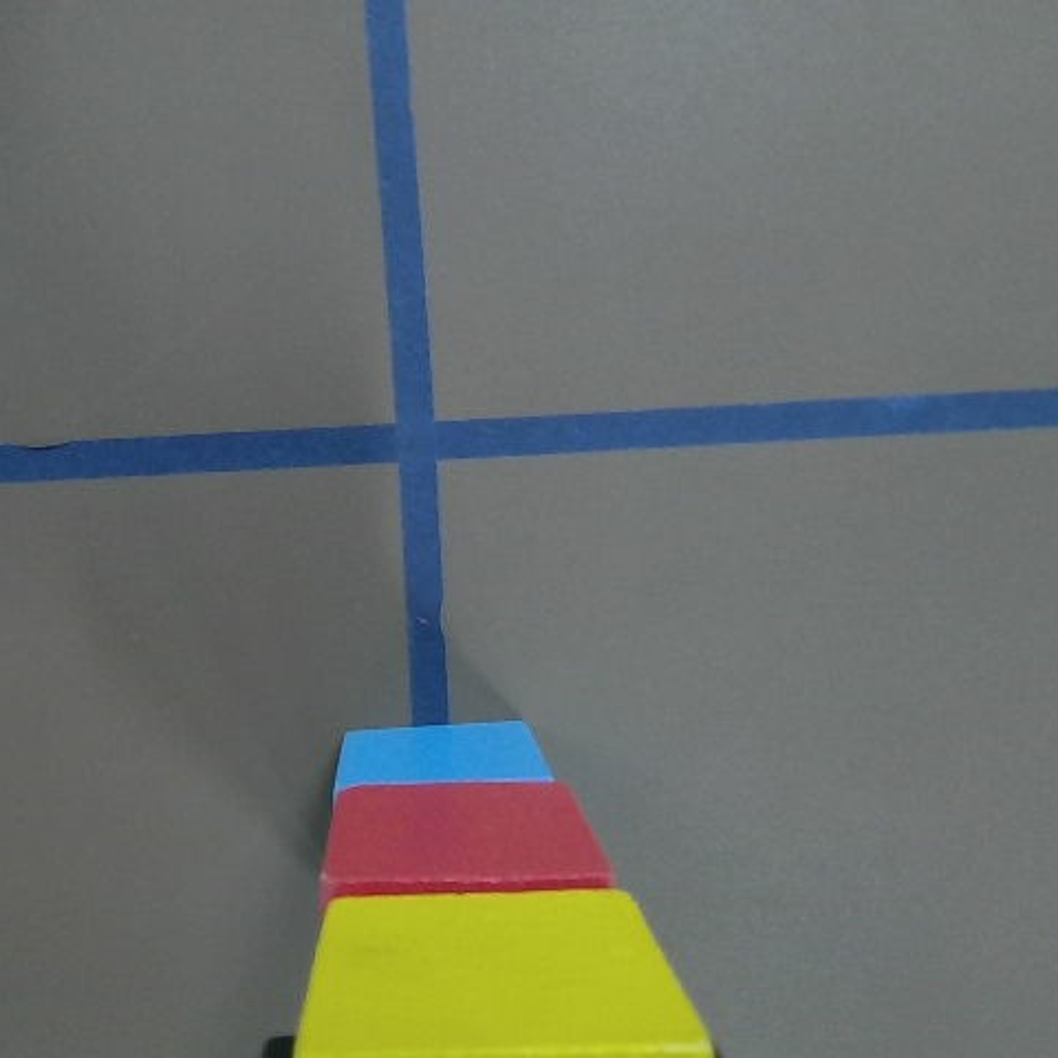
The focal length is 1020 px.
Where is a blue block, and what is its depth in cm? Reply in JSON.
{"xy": [444, 757], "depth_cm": 24.1}
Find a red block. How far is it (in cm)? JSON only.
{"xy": [466, 838], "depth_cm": 19.3}
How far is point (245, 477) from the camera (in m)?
0.265
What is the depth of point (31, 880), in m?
0.273
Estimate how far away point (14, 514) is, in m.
0.265
